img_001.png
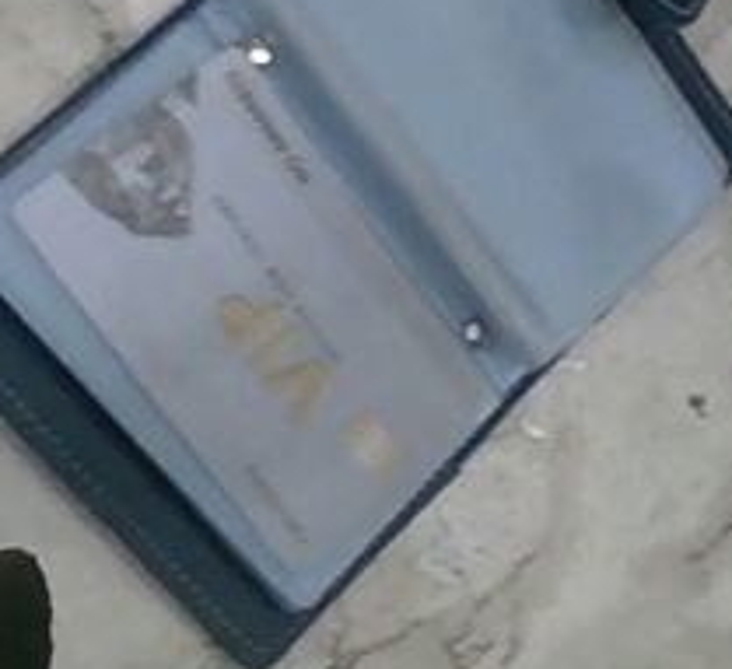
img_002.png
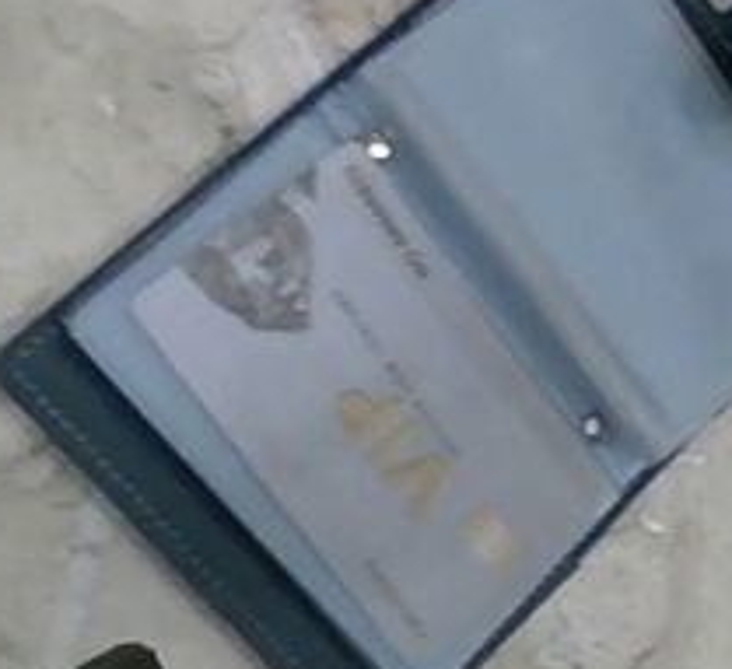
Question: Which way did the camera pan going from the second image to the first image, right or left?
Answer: Right.

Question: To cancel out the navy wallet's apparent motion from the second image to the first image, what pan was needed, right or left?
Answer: Left.

